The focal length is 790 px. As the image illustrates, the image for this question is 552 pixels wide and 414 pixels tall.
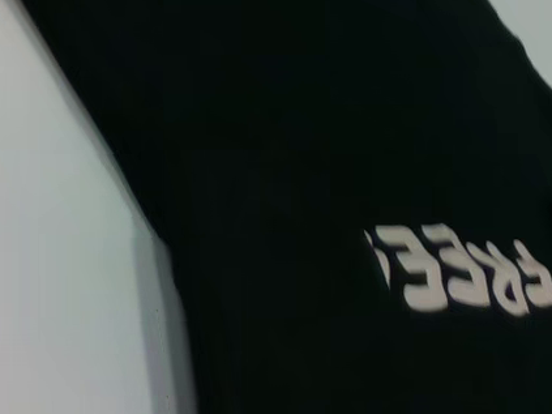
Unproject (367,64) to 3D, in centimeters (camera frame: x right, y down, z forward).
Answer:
(6.2, -9.7, 55.0)

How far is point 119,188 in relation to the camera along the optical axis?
34.7 cm

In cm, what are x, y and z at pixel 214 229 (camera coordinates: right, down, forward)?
(-2.8, 1.0, 36.1)

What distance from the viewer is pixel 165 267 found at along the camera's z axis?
0.336 metres

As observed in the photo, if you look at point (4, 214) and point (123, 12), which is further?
point (123, 12)

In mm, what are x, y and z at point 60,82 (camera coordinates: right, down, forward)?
(-100, -58, 366)

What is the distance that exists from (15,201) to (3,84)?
0.064m

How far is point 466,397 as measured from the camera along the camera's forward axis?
0.398 m

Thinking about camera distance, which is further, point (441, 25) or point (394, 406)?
point (441, 25)

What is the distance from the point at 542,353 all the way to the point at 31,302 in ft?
0.995

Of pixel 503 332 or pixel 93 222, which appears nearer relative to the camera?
pixel 93 222

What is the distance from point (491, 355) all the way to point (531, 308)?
7.1cm

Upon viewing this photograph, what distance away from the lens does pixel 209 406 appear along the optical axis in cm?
30.5

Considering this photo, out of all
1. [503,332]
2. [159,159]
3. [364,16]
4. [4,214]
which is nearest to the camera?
[4,214]

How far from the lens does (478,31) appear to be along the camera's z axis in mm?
716

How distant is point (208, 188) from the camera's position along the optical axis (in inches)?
14.75

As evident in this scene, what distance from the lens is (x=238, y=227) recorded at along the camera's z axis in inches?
14.60

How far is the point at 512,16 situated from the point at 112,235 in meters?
0.615

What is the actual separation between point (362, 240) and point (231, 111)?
0.098 m

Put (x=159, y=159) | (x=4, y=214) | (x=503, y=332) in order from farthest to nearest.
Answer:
(x=503, y=332) > (x=159, y=159) > (x=4, y=214)

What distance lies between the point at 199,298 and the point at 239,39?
19.6 centimetres

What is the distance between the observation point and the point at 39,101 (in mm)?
350

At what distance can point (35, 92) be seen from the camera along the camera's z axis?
353 mm
